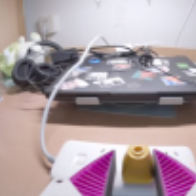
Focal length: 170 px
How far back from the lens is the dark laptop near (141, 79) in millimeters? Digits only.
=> 335
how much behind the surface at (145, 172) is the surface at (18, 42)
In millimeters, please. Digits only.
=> 397
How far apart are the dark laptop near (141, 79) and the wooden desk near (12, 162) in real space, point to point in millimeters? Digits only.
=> 299
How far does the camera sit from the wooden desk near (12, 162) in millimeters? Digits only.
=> 239
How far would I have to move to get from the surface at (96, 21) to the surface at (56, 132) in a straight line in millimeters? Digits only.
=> 555
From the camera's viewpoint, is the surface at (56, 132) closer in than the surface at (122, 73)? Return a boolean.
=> true
